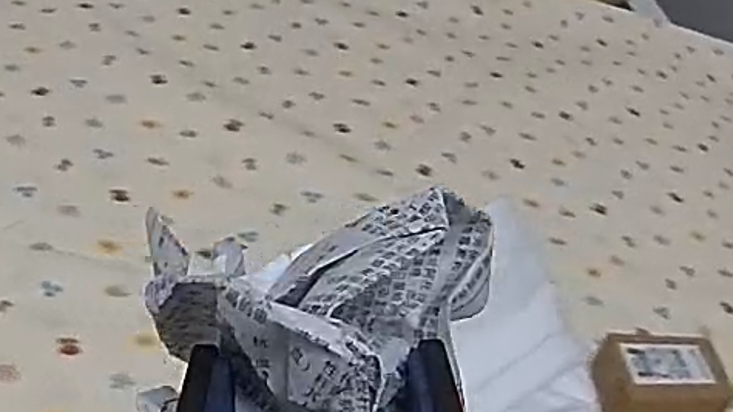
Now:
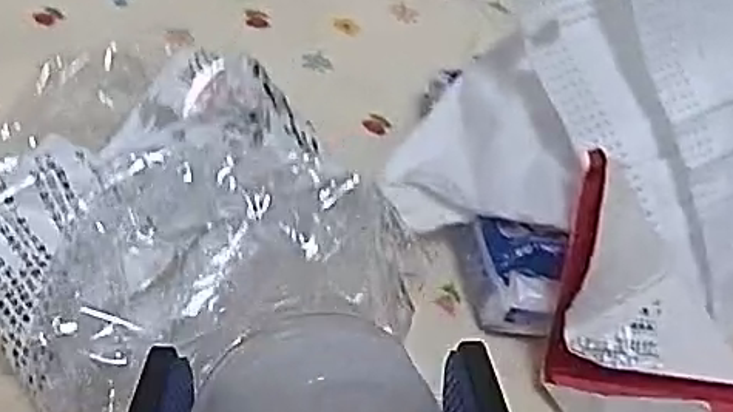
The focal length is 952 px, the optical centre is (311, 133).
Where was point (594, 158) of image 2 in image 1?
out of view
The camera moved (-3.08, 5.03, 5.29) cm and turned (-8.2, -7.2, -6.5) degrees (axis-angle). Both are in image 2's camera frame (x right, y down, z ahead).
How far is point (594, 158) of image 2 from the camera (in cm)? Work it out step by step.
Match in image 1: out of view, so can't triangulate
Depth ≈ 18.5 cm
